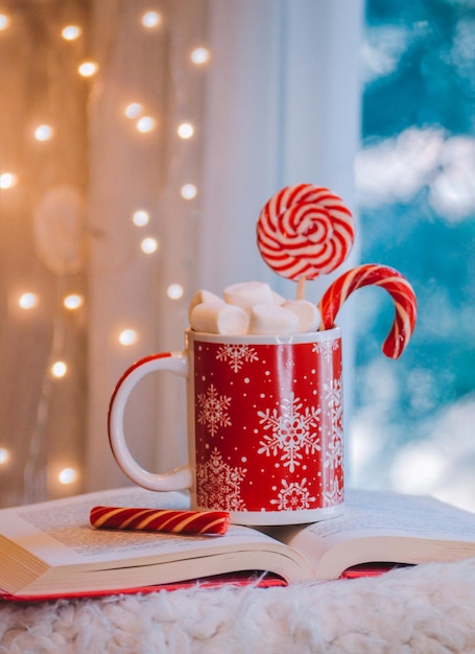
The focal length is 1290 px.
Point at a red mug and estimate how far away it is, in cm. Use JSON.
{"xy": [253, 425], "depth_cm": 65.9}
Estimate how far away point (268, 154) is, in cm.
91.9
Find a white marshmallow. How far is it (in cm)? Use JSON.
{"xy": [218, 319], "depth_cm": 66.7}
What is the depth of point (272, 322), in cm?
66.4
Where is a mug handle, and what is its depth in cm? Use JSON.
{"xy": [118, 419], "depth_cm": 68.4}
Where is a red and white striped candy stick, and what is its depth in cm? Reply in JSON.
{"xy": [160, 520], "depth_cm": 63.2}
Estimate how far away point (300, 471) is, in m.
0.663
